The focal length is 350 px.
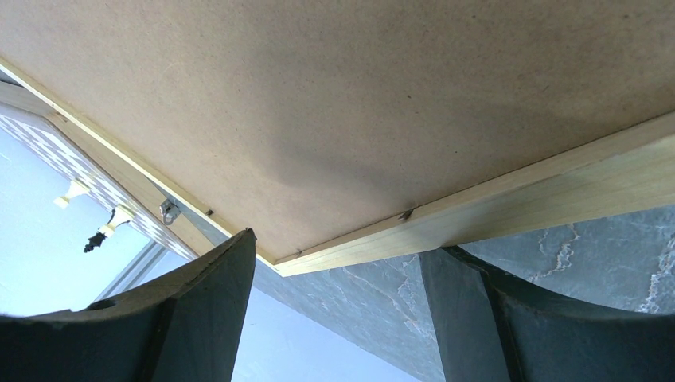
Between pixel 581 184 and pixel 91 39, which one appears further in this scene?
pixel 91 39

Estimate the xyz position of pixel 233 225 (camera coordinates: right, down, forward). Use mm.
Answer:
(-86, 26, 269)

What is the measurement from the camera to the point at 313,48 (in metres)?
0.096

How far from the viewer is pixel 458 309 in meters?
0.101

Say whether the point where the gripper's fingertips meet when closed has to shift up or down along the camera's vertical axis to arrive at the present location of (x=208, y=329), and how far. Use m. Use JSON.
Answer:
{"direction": "down", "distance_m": 0.019}

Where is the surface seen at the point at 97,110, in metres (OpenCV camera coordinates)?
(-0.167, -0.056, 0.232)

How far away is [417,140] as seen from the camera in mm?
100

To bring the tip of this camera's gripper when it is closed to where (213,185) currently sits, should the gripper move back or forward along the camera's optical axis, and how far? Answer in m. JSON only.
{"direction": "forward", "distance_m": 0.076}

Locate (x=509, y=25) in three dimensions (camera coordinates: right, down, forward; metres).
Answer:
(0.032, -0.033, 0.067)

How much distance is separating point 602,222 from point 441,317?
0.057m

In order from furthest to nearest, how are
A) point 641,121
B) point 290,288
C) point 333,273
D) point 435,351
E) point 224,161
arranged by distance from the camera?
1. point 290,288
2. point 435,351
3. point 333,273
4. point 224,161
5. point 641,121

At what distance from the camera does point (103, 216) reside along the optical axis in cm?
62.7

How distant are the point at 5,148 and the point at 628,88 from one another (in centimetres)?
67.7

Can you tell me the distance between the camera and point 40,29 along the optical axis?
0.184 meters

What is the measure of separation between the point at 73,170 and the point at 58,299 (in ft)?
1.154

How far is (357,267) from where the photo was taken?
229mm

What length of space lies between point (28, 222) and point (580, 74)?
0.714 metres

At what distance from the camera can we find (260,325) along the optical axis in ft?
1.928

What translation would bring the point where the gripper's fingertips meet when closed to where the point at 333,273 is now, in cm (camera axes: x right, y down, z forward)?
(-0.6, 4.5, 12.0)

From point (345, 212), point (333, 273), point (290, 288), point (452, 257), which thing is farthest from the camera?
point (290, 288)

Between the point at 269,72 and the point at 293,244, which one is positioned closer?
the point at 269,72

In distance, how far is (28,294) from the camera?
0.560 meters

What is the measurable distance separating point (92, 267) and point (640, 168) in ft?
2.574

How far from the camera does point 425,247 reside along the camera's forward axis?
13.7cm

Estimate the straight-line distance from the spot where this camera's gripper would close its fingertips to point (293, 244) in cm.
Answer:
9.2

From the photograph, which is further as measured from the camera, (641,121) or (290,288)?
(290,288)
